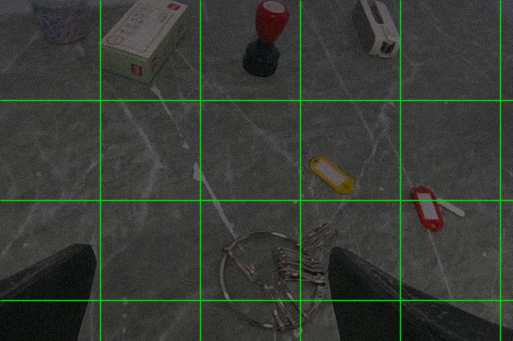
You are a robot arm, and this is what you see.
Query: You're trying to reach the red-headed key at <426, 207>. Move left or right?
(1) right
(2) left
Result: 1
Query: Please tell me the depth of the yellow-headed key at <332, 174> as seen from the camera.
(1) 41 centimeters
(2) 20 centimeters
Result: 1
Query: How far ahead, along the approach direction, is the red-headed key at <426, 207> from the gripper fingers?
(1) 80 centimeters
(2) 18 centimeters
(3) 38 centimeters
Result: 2
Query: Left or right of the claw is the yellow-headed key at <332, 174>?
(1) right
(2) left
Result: 1
